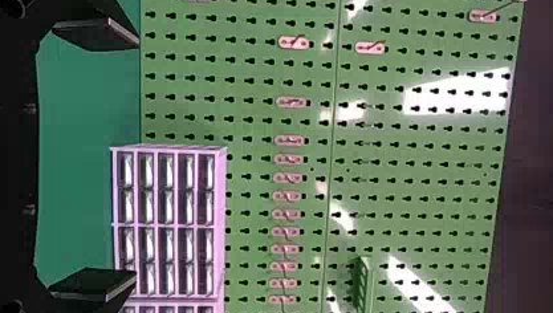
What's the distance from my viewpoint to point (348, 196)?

It's about 78.5 cm away.

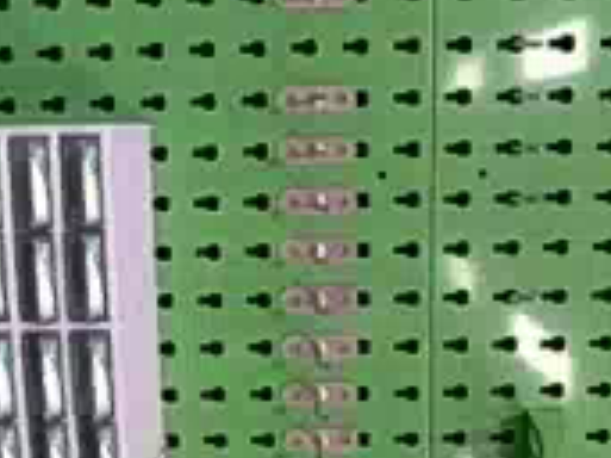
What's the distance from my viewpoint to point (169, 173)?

It's about 76.9 cm away.

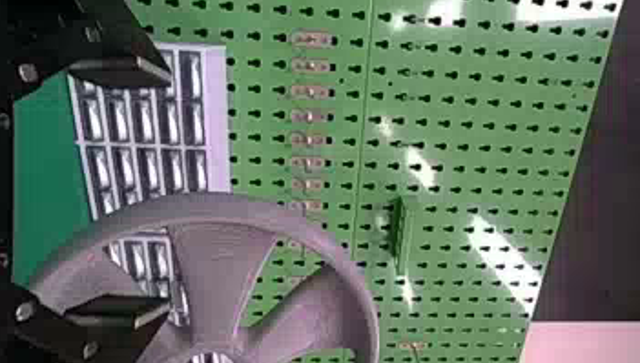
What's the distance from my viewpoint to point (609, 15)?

It's about 75.4 cm away.

